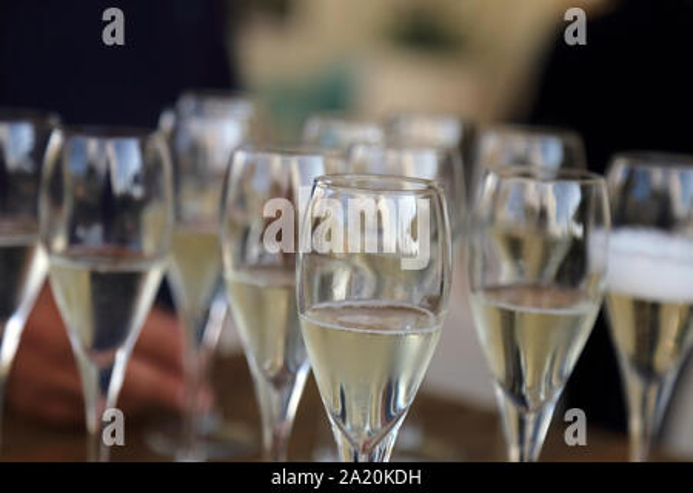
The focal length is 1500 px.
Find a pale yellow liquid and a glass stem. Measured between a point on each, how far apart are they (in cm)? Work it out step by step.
Pale yellow liquid: at (368, 362), depth ≈ 62.1 cm
Glass stem: at (191, 405), depth ≈ 87.0 cm
Offset across the image ≈ 10.9 cm
Depth offset = 87.0 − 62.1 = 24.9 cm
Distance = √(offset across the image² + depth offset²) = √(10.9² + 24.9²) = 27.2 cm
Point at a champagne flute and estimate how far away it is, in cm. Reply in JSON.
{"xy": [200, 239], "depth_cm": 84.8}
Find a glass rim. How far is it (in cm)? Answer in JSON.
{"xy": [382, 177], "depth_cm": 62.9}
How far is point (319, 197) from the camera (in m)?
0.614
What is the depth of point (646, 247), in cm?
81.4
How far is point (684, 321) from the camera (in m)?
0.798
